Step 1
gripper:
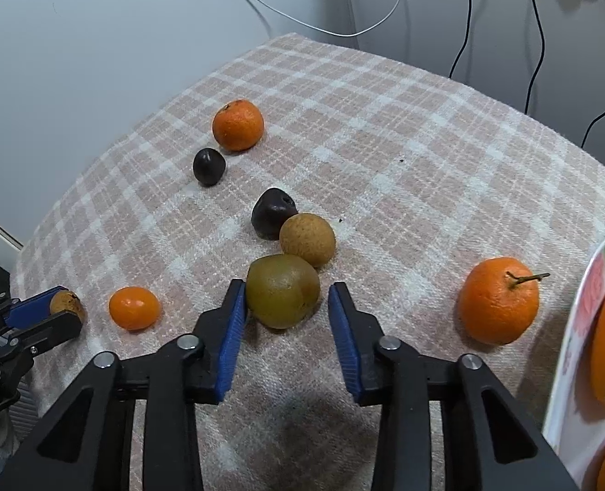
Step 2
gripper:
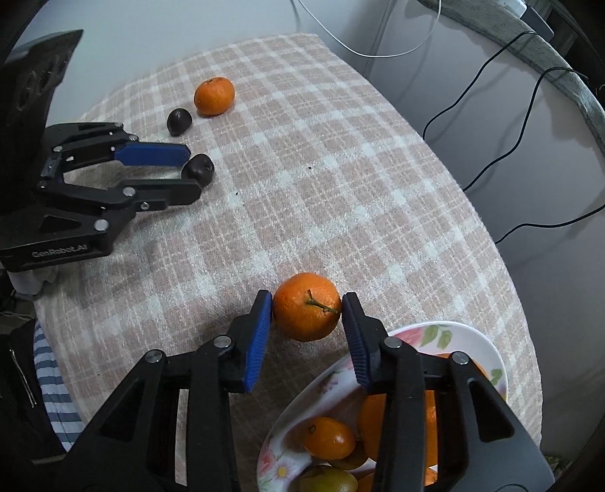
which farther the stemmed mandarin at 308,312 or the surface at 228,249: surface at 228,249
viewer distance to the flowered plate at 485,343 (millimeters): 106
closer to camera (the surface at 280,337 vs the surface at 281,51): surface at 280,337
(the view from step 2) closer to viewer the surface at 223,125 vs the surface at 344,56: surface at 223,125
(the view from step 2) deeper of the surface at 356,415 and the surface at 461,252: surface at 461,252
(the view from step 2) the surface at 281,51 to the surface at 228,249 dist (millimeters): 271
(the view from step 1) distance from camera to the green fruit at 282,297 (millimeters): 109
